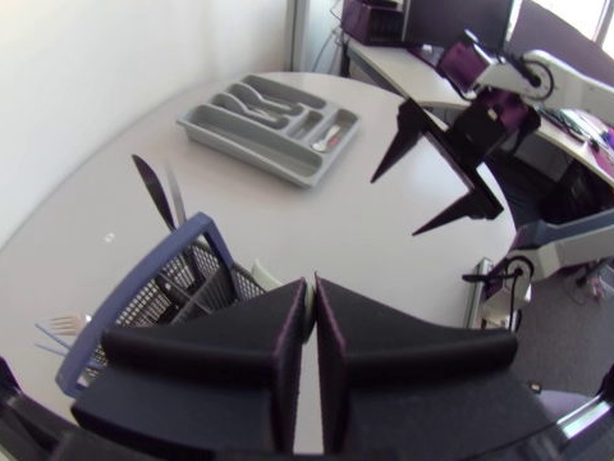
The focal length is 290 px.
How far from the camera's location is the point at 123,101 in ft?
1.97

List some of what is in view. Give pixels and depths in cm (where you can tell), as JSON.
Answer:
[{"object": "organizer", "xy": [206, 122]}, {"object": "basket", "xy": [161, 301], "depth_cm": 35.2}]

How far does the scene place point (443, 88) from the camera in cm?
91.9

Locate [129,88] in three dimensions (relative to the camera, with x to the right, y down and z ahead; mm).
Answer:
(-473, -364, 597)

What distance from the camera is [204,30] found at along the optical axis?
0.71m

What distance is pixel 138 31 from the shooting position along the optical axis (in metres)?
0.51

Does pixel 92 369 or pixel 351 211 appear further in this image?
pixel 351 211

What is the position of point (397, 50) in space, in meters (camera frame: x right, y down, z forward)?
(0.424, -0.831, 1.119)

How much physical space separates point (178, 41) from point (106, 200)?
50.8 cm

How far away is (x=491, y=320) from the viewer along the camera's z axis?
37.4cm

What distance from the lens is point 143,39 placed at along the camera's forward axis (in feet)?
1.78

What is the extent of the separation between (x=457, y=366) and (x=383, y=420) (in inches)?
0.61

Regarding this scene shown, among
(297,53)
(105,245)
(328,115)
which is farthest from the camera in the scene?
(297,53)

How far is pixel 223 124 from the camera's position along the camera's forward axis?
0.63 m

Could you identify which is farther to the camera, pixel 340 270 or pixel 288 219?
pixel 288 219

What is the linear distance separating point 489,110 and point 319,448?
1.400 feet

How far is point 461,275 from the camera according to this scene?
0.47 metres

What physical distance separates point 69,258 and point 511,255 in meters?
0.74
